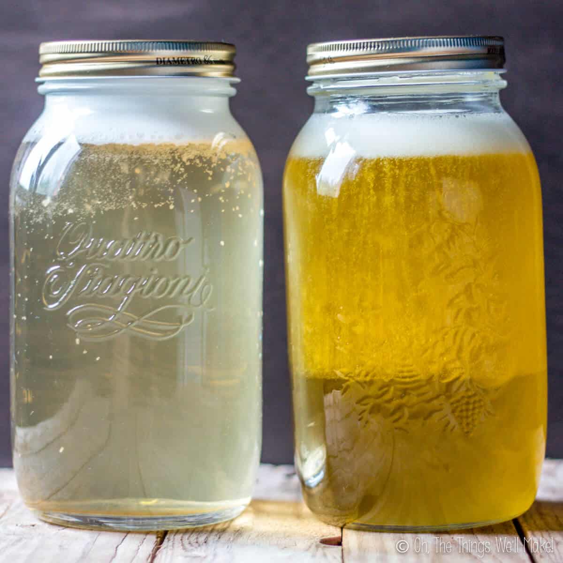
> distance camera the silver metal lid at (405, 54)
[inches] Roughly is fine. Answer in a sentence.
The image puts the silver metal lid at (405, 54) at a depth of 27 inches.
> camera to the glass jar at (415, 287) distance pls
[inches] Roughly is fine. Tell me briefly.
The glass jar at (415, 287) sits 27 inches from the camera.
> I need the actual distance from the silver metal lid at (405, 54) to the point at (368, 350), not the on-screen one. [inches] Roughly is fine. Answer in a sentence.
The Euclidean distance from the silver metal lid at (405, 54) to the point at (368, 350) measures 5 inches.
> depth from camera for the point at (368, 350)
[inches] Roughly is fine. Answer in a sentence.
The distance from the camera to the point at (368, 350) is 27 inches.
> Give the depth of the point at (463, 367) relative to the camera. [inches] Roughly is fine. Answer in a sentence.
From the lens, the point at (463, 367) is about 27 inches away.
